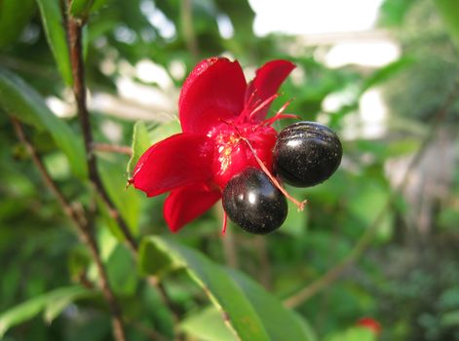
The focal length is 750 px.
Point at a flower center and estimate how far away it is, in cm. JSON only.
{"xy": [240, 149], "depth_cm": 9.4}
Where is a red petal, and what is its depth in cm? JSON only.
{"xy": [173, 164], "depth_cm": 9.1}
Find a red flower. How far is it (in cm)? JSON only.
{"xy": [212, 137], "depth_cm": 9.7}
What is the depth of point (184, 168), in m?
0.093
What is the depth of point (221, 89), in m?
0.096
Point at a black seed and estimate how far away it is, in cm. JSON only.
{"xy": [306, 154], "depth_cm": 8.5}
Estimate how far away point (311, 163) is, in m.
0.085
